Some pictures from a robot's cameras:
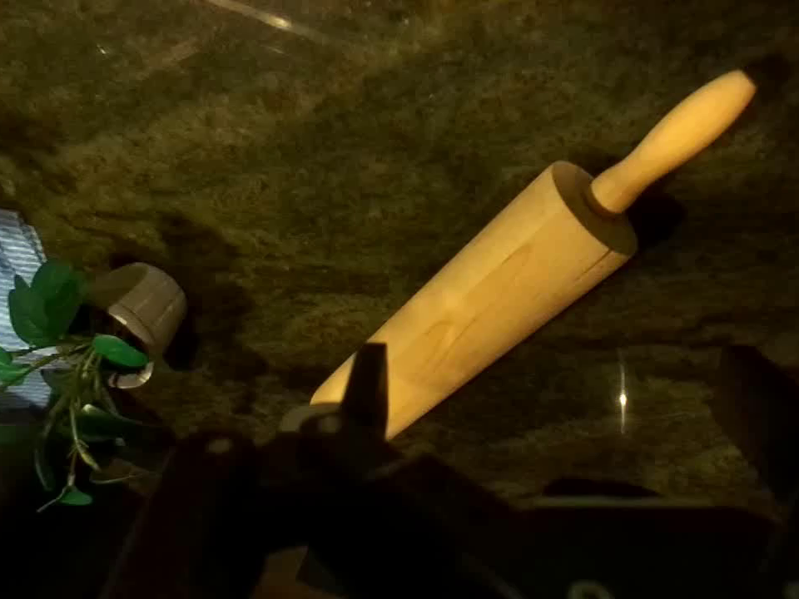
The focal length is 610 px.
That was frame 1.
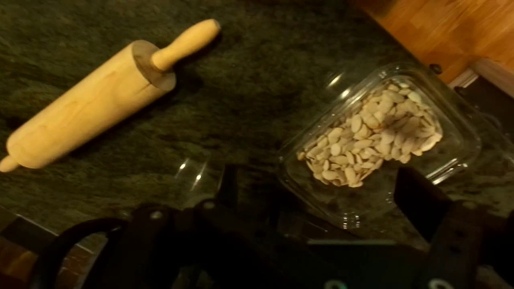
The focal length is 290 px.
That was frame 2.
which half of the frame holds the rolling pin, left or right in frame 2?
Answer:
left
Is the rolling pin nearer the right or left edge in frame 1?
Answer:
right
